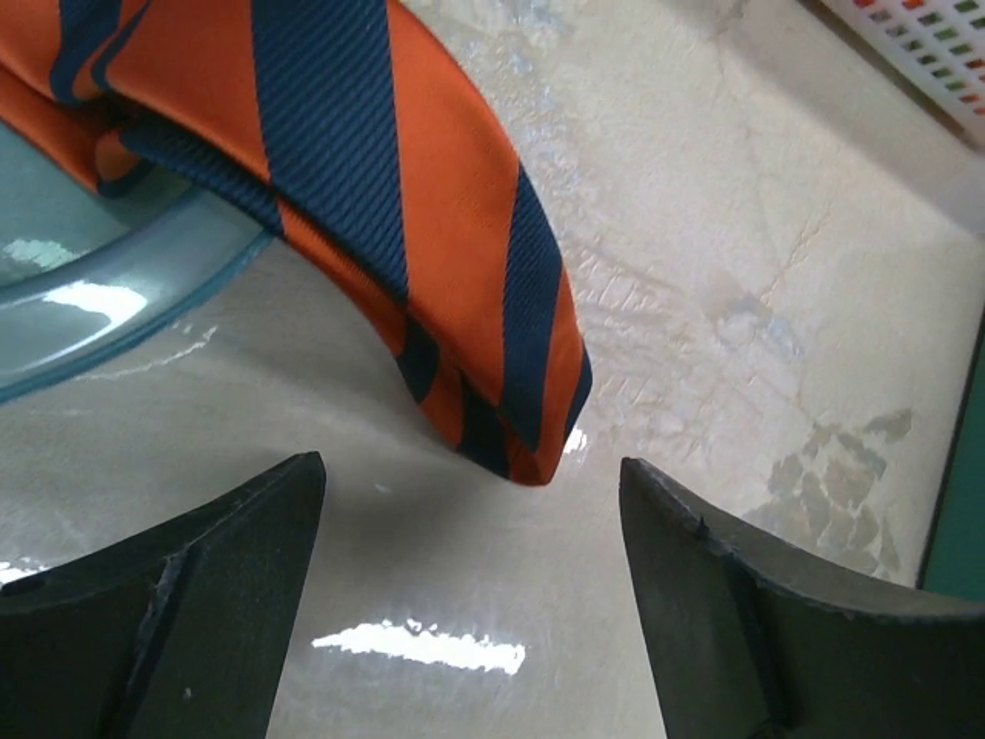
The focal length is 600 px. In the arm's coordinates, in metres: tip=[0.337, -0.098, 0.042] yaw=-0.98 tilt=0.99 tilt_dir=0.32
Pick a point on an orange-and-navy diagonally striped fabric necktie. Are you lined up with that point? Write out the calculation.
Orange-and-navy diagonally striped fabric necktie: pixel (323, 114)
Spot straight below the gripper: (431, 466)
Gap right in the picture ≈ -0.043 m
Gap up in the picture ≈ 0.054 m
Picture right, in the arm's axes = (cos(yaw), sin(yaw)) = (cos(-0.98), sin(-0.98)) = (0.557, -0.830)
Picture up, in the arm's axes = (-sin(yaw), cos(yaw)) = (0.830, 0.557)
Move = gap right · picture right + gap up · picture up = -0.043 · (0.557, -0.830) + 0.054 · (0.830, 0.557) = (0.021, 0.066) m
Goal = tip + move = (0.337, -0.098) + (0.021, 0.066) = (0.358, -0.032) m
Distance to move = √(0.021² + 0.066²) = 0.069 m
Lined up (within 0.02 m)? 0.069 ≥ 0.02, so no
